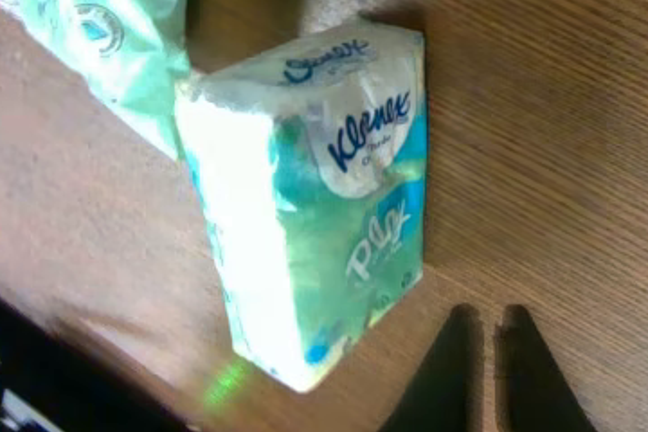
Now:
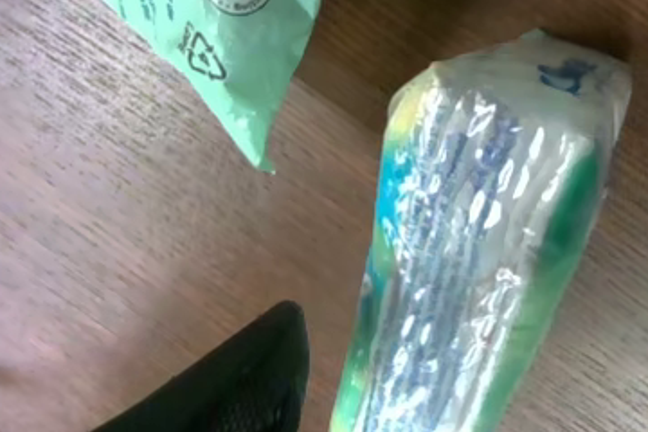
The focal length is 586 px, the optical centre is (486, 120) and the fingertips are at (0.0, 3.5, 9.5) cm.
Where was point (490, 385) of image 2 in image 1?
[296, 307]
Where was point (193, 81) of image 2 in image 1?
[109, 105]
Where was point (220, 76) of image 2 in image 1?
[115, 100]
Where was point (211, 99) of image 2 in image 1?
[121, 116]
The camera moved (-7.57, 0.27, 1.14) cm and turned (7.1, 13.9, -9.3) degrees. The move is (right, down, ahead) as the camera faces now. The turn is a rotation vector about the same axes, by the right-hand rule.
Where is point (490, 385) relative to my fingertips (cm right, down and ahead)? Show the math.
In image 1: (296, 307)
Lens distortion: small
Without the rotation = (296, 307) rotated by (-7.1, -13.9, 9.3) degrees = (66, 369)
Parallax in x = 66 - 490 = -424 px
Pixels from centre = 66 - 486 = -420 px
Depth = (focal length · move right - pixels from centre · move ahead) / parallax = (586 · (-7.57) - (-420) · 1.14) / (-424) = (-4436.02 - (-478.8)) / (-424) = -3957.22 / (-424) = 9.3 cm
Right of the camera = (x - centre x) · depth / focal length = (490 - 486) · 9.3 / 586 = 0.1 cm
Down from the camera = (y - centre y) · depth / focal length = (385 - 120) · 9.3 / 586 = 4.2 cm
Offset = (right, down, depth) - fingertips = (0.1, 4.2, 9.3) - (0.0, 3.5, 9.5) = (0.1, 0.7, -0.2) cm
If I closed now, would that point be between the fingertips? yes
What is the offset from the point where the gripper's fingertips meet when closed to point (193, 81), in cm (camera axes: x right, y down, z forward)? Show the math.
In image 1: (109, 105)
Lens distortion: small
Without the rotation = (109, 105) rotated by (-7.1, -13.9, 9.3) degrees = (-129, 95)
Parallax in x = -129 - 193 = -322 px
Pixels from centre = -129 - 486 = -615 px
Depth = (focal length · move right - pixels from centre · move ahead) / parallax = (586 · (-7.57) - (-615) · 1.14) / (-322) = (-4436.02 - (-701.1)) / (-322) = -3734.92 / (-322) = 11.6 cm
Right of the camera = (x - centre x) · depth / focal length = (193 - 486) · 11.6 / 586 = -5.8 cm
Down from the camera = (y - centre y) · depth / focal length = (81 - 120) · 11.6 / 586 = -0.8 cm
Offset = (right, down, depth) - fingertips = (-5.8, -0.8, 11.6) - (0.0, 3.5, 9.5) = (-5.8, -4.3, 2.1) cm
If I closed now, would that point be between the fingertips? no
